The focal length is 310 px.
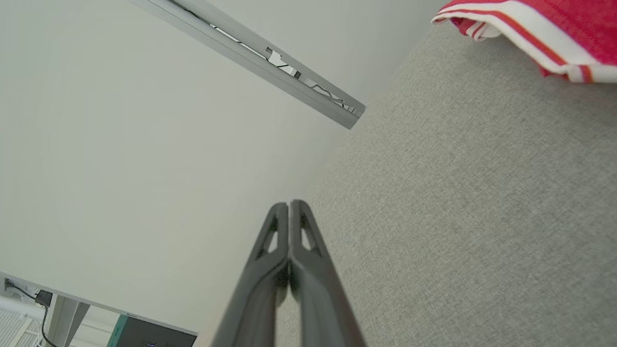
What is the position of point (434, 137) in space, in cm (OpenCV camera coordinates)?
(10.6, -3.0, 27.2)

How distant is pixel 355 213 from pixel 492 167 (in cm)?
13.8

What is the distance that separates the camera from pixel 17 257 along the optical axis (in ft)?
2.991

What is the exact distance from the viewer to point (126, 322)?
1509 millimetres

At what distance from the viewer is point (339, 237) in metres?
0.320

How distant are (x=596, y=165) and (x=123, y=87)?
79.5cm

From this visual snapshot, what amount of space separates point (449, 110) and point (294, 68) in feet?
1.613

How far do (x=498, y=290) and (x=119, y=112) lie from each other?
80.1cm

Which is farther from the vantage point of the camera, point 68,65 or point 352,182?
point 68,65

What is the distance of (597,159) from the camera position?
0.160 m

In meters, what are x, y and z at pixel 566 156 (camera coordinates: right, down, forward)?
(0.139, -0.009, 0.174)

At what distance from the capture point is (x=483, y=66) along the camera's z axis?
264 mm

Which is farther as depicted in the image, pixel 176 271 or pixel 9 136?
pixel 176 271

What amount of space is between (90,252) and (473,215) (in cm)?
109.7

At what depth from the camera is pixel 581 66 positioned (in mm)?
146

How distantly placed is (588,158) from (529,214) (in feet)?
0.129

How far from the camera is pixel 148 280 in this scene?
1002 millimetres

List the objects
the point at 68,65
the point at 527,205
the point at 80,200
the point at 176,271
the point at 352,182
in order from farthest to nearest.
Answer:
1. the point at 176,271
2. the point at 80,200
3. the point at 68,65
4. the point at 352,182
5. the point at 527,205

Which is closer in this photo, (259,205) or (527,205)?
(527,205)

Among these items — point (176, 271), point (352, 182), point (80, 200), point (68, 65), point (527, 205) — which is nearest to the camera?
point (527, 205)

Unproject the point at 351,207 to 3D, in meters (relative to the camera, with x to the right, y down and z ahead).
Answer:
(0.044, 0.036, 0.328)

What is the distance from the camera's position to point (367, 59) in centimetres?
70.1

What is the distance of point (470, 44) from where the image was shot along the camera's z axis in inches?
11.64
